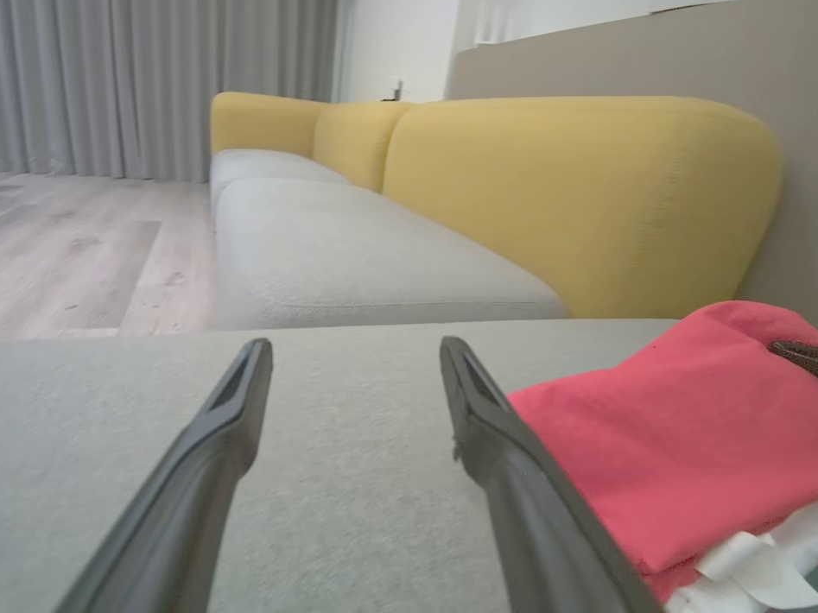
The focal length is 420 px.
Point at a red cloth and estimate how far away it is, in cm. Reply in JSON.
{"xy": [702, 437], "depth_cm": 20.7}
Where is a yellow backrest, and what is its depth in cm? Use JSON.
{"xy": [614, 191], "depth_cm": 68.7}
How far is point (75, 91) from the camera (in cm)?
287.5
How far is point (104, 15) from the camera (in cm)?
275.2
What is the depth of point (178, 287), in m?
1.403
